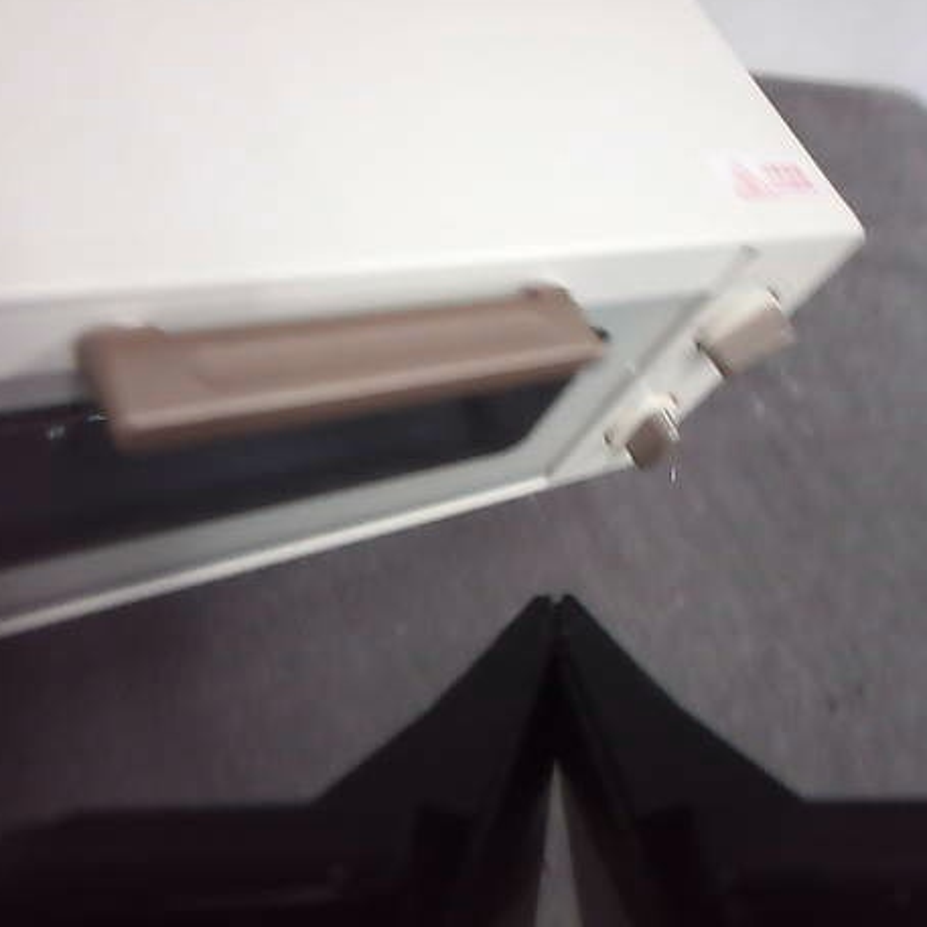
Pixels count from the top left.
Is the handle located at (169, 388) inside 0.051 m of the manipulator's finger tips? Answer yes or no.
No

